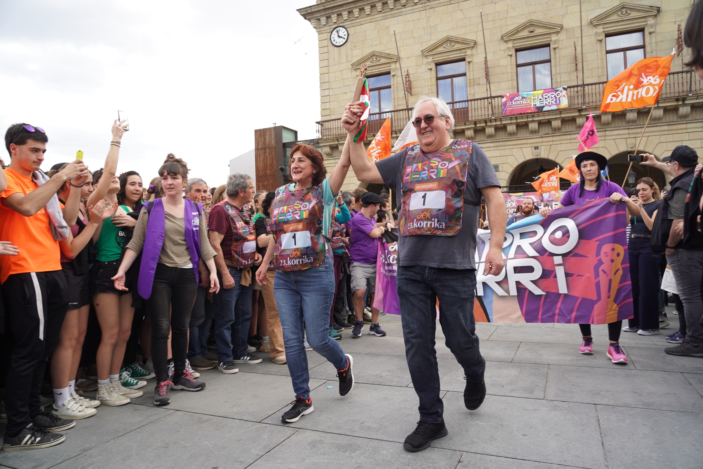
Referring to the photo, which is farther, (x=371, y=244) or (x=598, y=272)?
(x=371, y=244)

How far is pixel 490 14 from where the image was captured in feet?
66.6

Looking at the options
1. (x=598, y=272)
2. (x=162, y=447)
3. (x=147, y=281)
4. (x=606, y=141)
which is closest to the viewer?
(x=162, y=447)

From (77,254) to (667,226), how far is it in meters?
6.01

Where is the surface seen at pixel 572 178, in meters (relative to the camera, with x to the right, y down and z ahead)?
(6.06, -1.53, 12.46)

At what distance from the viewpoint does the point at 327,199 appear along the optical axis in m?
3.60

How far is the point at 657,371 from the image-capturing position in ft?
14.0

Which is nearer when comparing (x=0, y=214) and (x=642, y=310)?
(x=0, y=214)

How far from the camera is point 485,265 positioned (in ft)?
9.71

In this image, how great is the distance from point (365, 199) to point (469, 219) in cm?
378

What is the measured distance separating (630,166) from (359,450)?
18.6ft

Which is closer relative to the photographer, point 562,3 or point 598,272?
point 598,272

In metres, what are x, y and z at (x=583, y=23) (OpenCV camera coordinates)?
(9.65, -8.79, 18.92)

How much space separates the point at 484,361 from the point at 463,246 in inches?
40.1

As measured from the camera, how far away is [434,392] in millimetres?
2879

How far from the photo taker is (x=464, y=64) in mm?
21000

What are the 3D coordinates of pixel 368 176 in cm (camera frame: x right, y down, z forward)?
(11, -40, 314)

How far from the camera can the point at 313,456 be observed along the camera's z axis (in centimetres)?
272

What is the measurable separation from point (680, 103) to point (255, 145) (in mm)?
21291

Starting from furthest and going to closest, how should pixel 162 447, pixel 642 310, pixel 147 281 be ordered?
pixel 642 310, pixel 147 281, pixel 162 447

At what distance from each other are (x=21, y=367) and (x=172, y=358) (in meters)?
1.43

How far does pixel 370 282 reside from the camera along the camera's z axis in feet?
22.2

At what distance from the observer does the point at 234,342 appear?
530 cm
